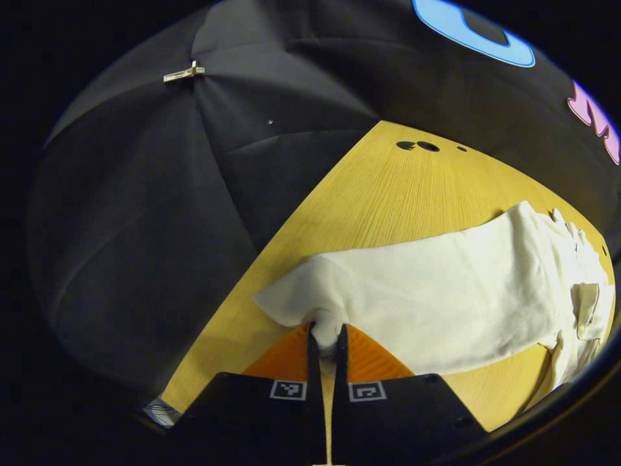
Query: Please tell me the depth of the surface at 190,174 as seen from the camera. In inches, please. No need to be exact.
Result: 16 in
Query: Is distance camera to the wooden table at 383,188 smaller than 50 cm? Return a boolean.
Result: True
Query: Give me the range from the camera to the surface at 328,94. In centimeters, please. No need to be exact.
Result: 41 cm
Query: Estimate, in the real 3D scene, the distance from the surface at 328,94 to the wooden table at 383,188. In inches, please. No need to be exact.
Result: 14 in
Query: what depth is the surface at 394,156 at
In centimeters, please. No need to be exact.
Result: 35 cm
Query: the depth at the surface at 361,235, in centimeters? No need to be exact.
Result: 23 cm
